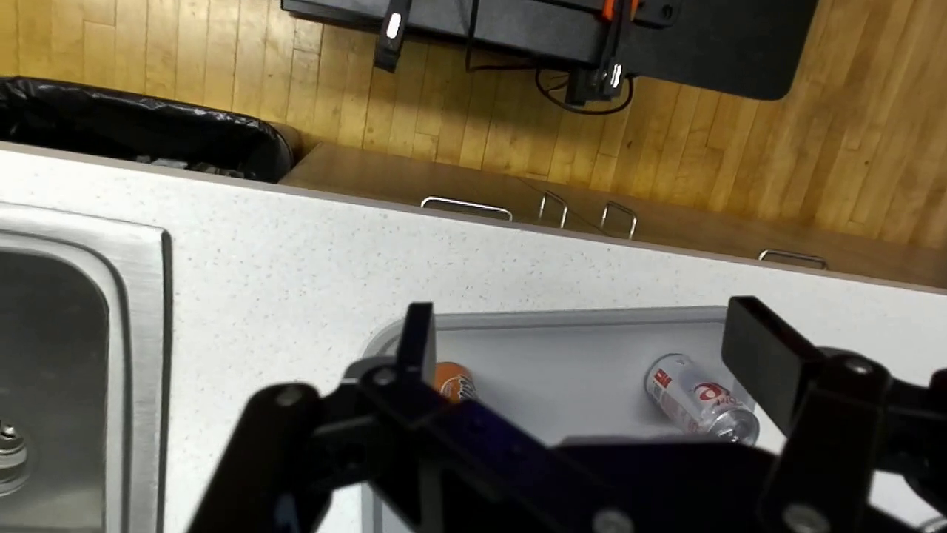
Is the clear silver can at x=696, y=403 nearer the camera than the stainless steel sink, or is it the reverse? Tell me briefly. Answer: It looks like the clear silver can is nearer.
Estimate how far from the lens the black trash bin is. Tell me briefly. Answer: The depth is 712 mm.
